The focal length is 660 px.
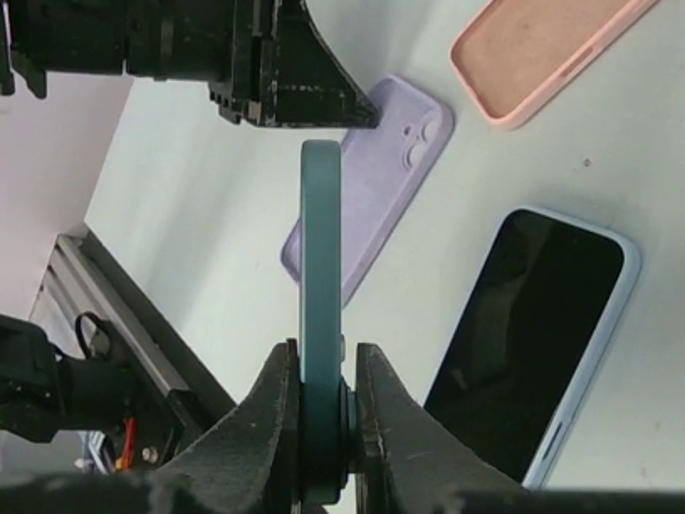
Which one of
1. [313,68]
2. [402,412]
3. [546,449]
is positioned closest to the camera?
[402,412]

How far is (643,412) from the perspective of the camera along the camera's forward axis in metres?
0.277

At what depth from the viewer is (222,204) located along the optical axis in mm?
560

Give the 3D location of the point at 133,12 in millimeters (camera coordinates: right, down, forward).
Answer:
(-109, -128, 345)

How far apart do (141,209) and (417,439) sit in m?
0.627

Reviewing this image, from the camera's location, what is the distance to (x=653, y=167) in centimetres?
29.6

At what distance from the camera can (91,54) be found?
1.139ft

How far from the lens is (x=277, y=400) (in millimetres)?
104

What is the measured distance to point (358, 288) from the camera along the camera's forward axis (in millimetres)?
420

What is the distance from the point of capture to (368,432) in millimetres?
93

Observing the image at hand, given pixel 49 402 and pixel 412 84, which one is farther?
pixel 49 402

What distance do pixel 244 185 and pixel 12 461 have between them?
423 mm

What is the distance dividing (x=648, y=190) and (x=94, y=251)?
24.60 inches

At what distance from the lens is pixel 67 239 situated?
0.812 m

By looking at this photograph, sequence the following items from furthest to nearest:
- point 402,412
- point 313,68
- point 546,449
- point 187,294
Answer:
point 187,294
point 313,68
point 546,449
point 402,412

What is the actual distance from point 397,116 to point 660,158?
0.175 metres

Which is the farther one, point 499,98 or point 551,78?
point 499,98

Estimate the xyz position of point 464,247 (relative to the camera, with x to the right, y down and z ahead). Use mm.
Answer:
(67, -5, 366)

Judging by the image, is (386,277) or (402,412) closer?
(402,412)

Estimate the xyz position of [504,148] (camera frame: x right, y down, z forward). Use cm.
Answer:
(8.8, -5.9, 35.9)

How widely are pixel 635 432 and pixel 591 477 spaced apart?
1.14 inches

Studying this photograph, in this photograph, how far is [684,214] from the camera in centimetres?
28.2

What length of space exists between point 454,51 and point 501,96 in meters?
0.047
